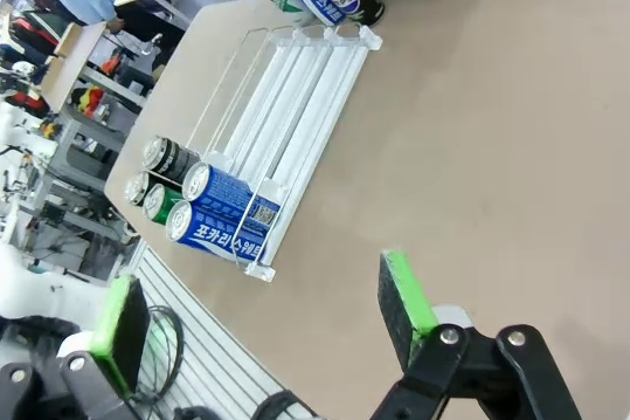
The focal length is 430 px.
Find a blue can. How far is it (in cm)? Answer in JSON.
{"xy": [192, 226], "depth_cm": 49.1}
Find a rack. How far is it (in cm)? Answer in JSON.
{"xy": [267, 121], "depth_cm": 69.6}
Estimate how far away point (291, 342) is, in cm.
49.0
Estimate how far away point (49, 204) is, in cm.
243.4
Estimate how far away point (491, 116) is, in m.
0.437
